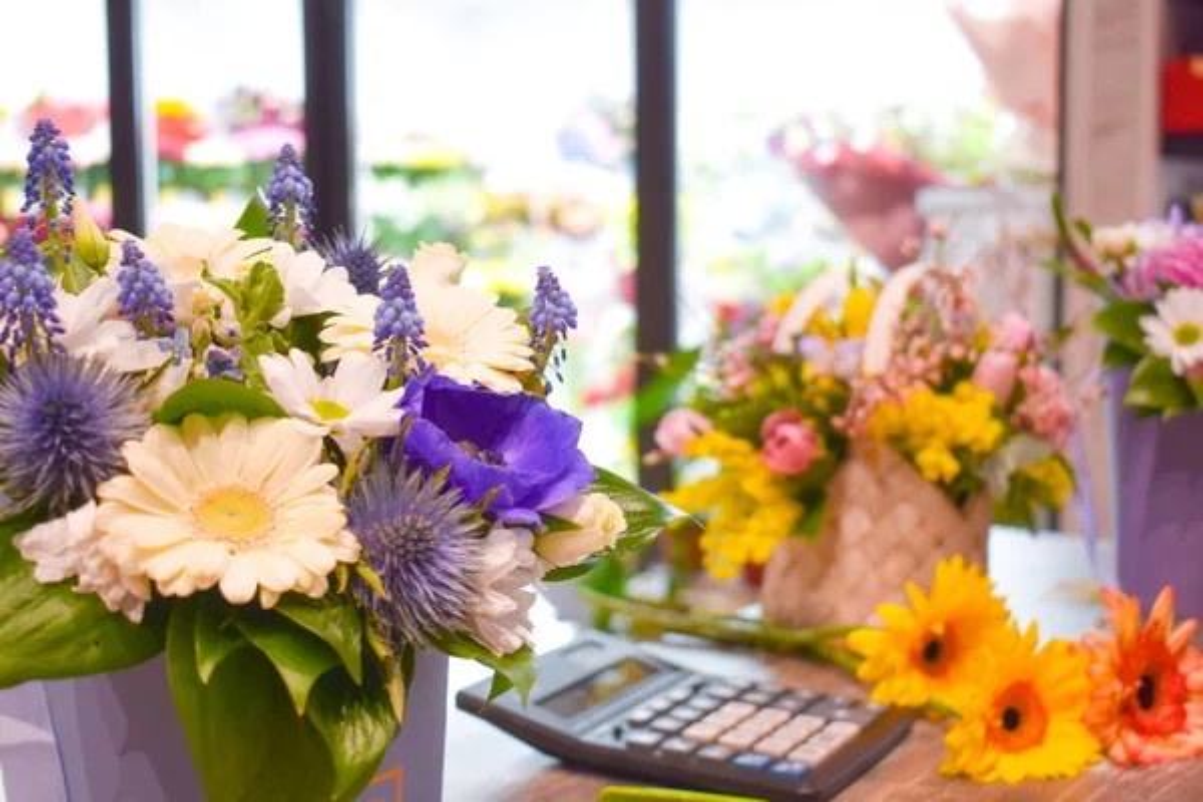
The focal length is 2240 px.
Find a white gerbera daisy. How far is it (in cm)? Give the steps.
Location: (227, 510)
Opposite edges: (97, 494), (345, 522)
Span in the image = sqrt((345 - 97)^2 + (522 - 494)^2) = 250 px
True span: about 9.0 cm
Depth = focal length * true span / span in the image = 2240 * 9.0 / 250 = 80.6 cm
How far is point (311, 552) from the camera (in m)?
0.801
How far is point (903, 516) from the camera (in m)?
1.385
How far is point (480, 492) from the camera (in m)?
0.846
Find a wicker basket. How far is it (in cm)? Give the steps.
Location: (871, 544)
Opposite edges: (764, 608), (983, 492)
Span in the image = sqrt((983 - 764)^2 + (608 - 492)^2) = 248 px
True span: about 15.4 cm
Depth = focal length * true span / span in the image = 2240 * 15.4 / 248 = 139.1 cm
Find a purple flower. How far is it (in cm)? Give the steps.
Location: (496, 446)
Opposite edges: (402, 402), (584, 486)
Span in the image = sqrt((584 - 402)^2 + (486 - 402)^2) = 200 px
True span: about 7.8 cm
Depth = focal length * true span / span in the image = 2240 * 7.8 / 200 = 87.4 cm
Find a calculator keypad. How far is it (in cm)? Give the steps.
Location: (750, 726)
Opposite edges: (628, 722), (883, 714)
Span in the image = sqrt((883 - 628)^2 + (722 - 714)^2) = 255 px
True span: about 13.4 cm
Depth = focal length * true span / span in the image = 2240 * 13.4 / 255 = 117.7 cm
